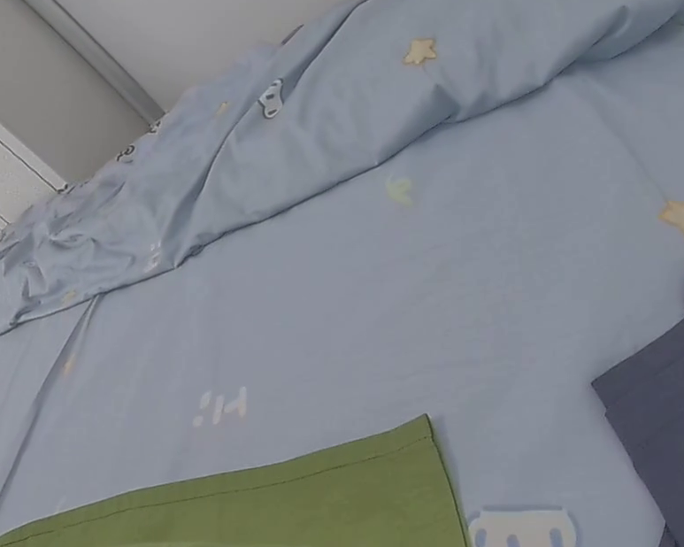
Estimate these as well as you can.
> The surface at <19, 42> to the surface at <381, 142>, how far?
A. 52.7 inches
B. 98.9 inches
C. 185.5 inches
A. 52.7 inches
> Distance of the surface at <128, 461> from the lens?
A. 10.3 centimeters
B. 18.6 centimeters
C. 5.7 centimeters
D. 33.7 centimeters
D. 33.7 centimeters
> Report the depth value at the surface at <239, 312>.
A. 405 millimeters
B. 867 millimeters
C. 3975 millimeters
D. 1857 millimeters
A. 405 millimeters
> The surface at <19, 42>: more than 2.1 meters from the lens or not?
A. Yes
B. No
B. No
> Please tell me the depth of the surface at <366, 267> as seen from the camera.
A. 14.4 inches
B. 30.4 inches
A. 14.4 inches
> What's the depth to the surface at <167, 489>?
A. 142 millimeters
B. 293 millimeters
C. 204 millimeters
B. 293 millimeters
